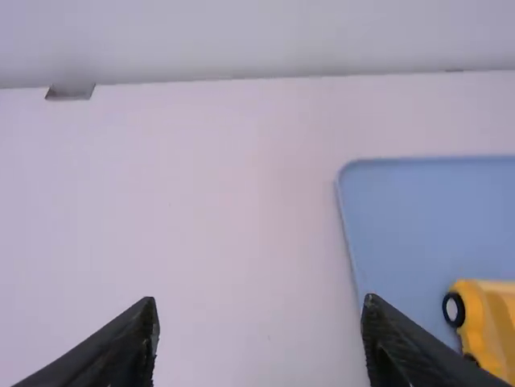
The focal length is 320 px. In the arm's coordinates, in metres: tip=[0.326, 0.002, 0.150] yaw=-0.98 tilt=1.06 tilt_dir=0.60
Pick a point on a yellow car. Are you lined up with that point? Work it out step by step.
Yellow car: pixel (478, 308)
Where the gripper would land if lowered straight down: (264, 377)
Gap right in the picture: about 0.166 m
Gap up in the picture: about 0.043 m
Picture right, in the arm's axes = (cos(yaw), sin(yaw)) = (cos(-0.98), sin(-0.98)) = (0.557, -0.830)
Picture up, in the arm's axes = (-sin(yaw), cos(yaw)) = (0.830, 0.557)
Move = gap right * picture right + gap up * picture up = 0.166 * (0.557, -0.830) + 0.043 * (0.830, 0.557) = (0.128, -0.114) m
New position = tip + move = (0.326, 0.002) + (0.128, -0.114) = (0.454, -0.112) m
Length of the move = sqrt(0.128^2 + (-0.114)^2) = 0.171 m
Lined up (within 0.02 m)? 0.171 >= 0.02, so no
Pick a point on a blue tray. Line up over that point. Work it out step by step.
Blue tray: pixel (430, 222)
Where the gripper would land if lowered straight down: (264, 377)
Gap right in the picture: about 0.171 m
Gap up in the picture: about 0.138 m
Picture right, in the arm's axes = (cos(yaw), sin(yaw)) = (cos(-0.98), sin(-0.98)) = (0.557, -0.830)
Picture up, in the arm's axes = (-sin(yaw), cos(yaw)) = (0.830, 0.557)
Move = gap right * picture right + gap up * picture up = 0.171 * (0.557, -0.830) + 0.138 * (0.830, 0.557) = (0.210, -0.065) m
New position = tip + move = (0.326, 0.002) + (0.210, -0.065) = (0.536, -0.063) m
Length of the move = sqrt(0.210^2 + (-0.065)^2) = 0.220 m
Already lined up (within 0.02 m)? 0.220 >= 0.02, so no
